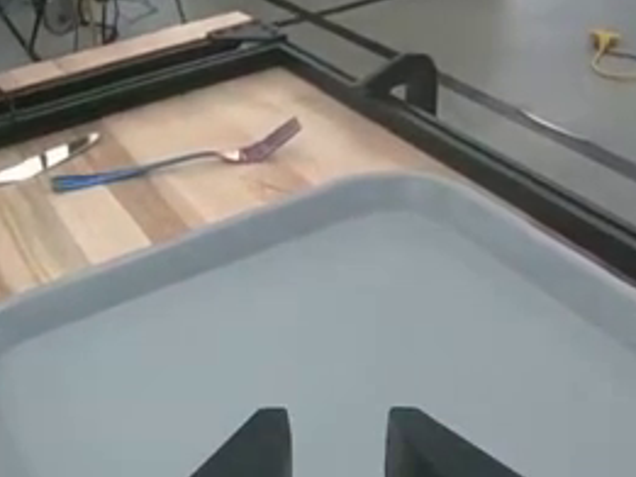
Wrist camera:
From where the camera is, is the point at 459,142 the more distant one compared to the point at 461,76? Answer: No
Can you tell how far the point at 354,424 is from the camera? Answer: Around 39.2 centimetres
More than 50 centimetres between the camera and the point at 361,118? Answer: Yes
